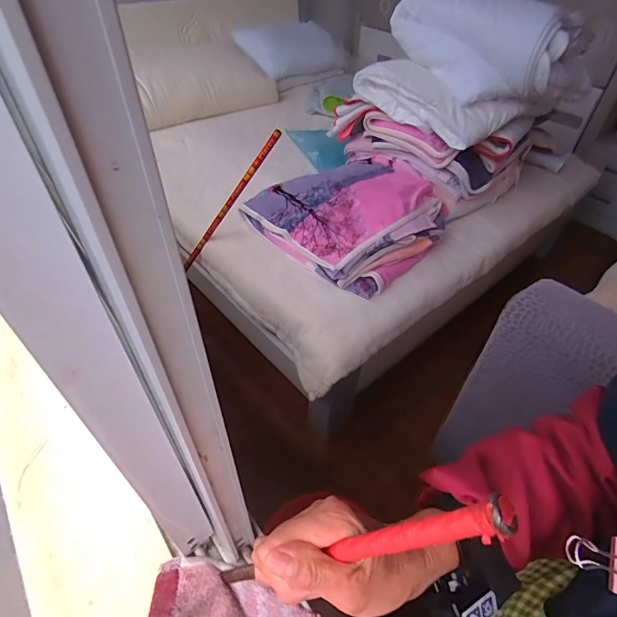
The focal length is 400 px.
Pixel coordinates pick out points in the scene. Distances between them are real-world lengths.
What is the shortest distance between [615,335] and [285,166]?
4.247 ft

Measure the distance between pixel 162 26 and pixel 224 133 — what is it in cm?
60.6

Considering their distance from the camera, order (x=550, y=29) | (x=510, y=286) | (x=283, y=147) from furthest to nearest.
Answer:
(x=510, y=286) → (x=283, y=147) → (x=550, y=29)

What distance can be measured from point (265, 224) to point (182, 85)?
98.7 centimetres

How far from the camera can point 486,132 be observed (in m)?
1.268

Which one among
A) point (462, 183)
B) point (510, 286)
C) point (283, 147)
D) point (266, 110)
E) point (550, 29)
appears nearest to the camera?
point (550, 29)

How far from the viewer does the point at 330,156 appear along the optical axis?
1.606 meters

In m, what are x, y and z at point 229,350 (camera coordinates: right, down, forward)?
(-0.339, 0.179, 1.714)

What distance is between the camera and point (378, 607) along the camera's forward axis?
0.252m

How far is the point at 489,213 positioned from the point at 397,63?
2.277ft

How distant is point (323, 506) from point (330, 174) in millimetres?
1239

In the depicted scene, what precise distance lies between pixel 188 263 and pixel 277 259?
0.356 m

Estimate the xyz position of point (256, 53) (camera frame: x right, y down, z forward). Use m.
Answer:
(-0.263, -1.278, 1.997)

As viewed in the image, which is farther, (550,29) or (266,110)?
(266,110)

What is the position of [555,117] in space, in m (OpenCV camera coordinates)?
(1.228, -0.948, 1.981)

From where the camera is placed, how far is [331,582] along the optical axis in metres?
0.237

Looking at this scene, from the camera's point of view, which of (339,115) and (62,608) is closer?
(62,608)

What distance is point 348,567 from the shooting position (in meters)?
0.244

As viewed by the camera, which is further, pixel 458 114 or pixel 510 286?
pixel 510 286

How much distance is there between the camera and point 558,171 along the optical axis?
1865 mm

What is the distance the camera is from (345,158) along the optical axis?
1583 mm

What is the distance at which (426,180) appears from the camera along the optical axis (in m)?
1.405

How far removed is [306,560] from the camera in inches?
9.32
